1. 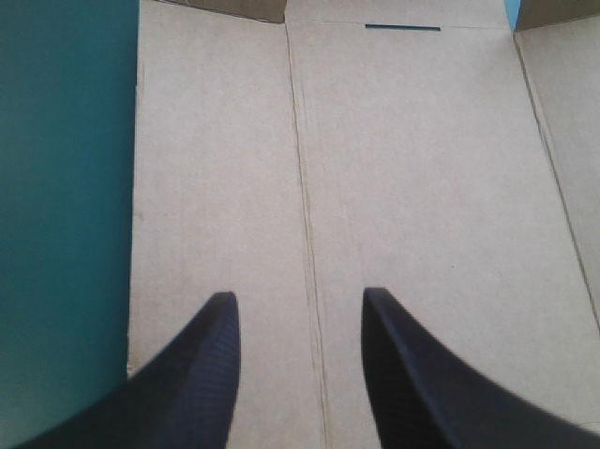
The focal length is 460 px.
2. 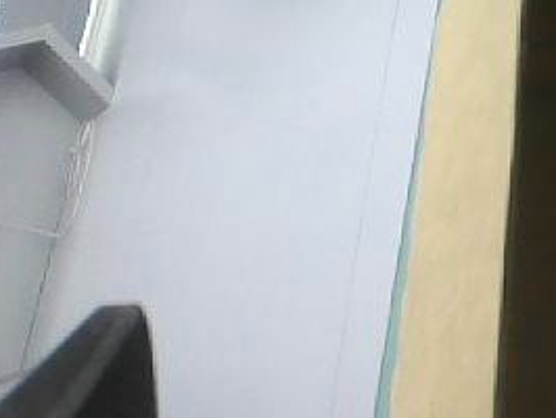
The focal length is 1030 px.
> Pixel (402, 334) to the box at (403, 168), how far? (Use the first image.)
220 mm
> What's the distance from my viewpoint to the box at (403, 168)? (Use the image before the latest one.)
300 mm
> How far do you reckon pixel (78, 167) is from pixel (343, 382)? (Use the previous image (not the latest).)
189 mm
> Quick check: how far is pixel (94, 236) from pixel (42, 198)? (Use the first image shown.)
35 mm
